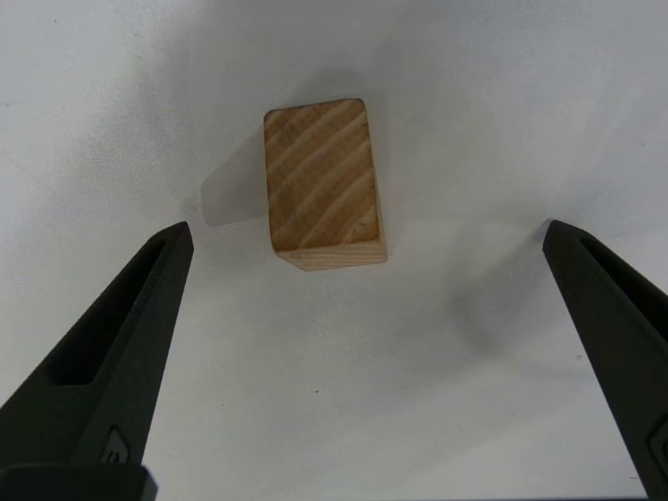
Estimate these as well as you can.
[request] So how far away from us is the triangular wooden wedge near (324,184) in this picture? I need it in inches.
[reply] Somewhere near 4.2 inches.
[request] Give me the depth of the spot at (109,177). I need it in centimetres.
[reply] Approximately 12.6 centimetres.
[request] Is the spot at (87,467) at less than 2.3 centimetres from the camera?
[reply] no
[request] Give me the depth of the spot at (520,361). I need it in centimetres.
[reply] Close to 15.6 centimetres.
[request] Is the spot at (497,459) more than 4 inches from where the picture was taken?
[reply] yes
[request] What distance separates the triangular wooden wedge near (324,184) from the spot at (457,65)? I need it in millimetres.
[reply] Roughly 40 millimetres in a straight line.
